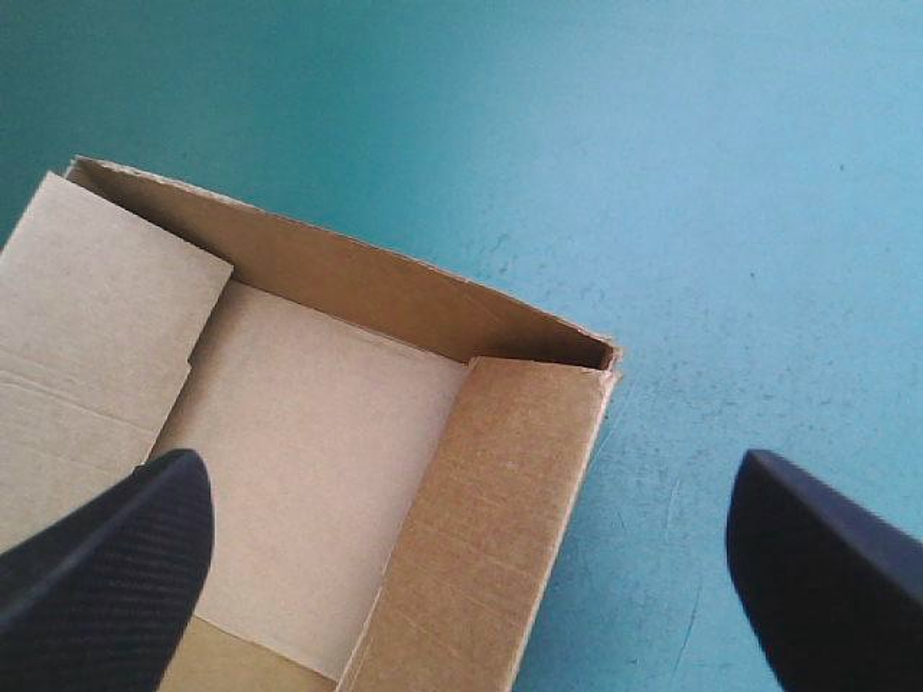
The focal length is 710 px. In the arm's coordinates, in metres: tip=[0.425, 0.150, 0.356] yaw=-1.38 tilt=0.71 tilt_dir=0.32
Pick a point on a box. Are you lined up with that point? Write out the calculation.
Box: pixel (392, 418)
Going straight down, the gripper lands at: (507, 537)
Error right in the image ≈ -0.068 m
Error up in the image ≈ 0.066 m
Image right, in the arm's axes = (cos(yaw), sin(yaw)) = (cos(-1.38), sin(-1.38)) = (0.190, -0.982)
Image up, in the arm's axes = (-sin(yaw), cos(yaw)) = (0.982, 0.190)
Move = error right * image right + error up * image up = -0.068 * (0.190, -0.982) + 0.066 * (0.982, 0.190) = (0.052, 0.079) m
Goal = tip + move = (0.425, 0.150) + (0.052, 0.079) = (0.477, 0.229) m
Distance to move = sqrt(0.052^2 + 0.079^2) = 0.095 m
Lined up (within 0.02 m)? 0.095 >= 0.02, so no
